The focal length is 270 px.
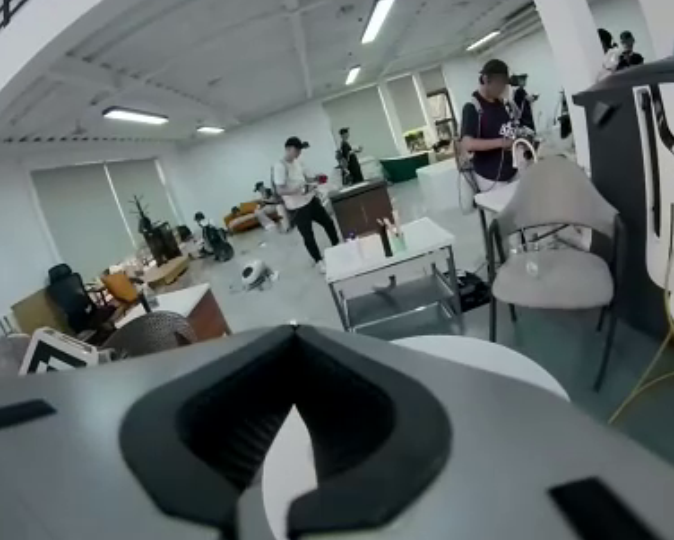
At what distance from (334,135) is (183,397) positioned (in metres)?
5.405

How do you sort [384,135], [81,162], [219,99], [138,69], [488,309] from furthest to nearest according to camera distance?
[384,135] → [219,99] → [81,162] → [138,69] → [488,309]

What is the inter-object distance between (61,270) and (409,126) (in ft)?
20.691

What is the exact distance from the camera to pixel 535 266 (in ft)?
2.984

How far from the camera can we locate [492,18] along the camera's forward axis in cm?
339.5

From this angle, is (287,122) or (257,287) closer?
(257,287)

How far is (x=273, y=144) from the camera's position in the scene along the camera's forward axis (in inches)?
182.39

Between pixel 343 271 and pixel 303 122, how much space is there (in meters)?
4.204

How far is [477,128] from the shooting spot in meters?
1.677

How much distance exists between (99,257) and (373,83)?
233.60 inches

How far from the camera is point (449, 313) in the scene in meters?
1.824

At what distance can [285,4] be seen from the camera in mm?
1602

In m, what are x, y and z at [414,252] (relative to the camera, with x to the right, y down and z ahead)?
(0.409, -0.084, 1.425)

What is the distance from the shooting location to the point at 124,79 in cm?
183.3

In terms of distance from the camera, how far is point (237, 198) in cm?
487.7

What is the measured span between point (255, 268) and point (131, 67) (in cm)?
288.0

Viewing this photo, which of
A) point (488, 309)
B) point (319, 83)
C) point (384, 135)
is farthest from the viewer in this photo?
point (384, 135)

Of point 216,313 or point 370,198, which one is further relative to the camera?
point 370,198

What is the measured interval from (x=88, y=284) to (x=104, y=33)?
3.425 m

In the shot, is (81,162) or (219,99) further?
(219,99)

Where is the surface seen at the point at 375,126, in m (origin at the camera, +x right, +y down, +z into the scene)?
(0.834, -2.773, 4.825)

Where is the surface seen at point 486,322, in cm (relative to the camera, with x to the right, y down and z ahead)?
(82.8, 31.6, 148.8)

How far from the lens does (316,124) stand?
4.624 meters
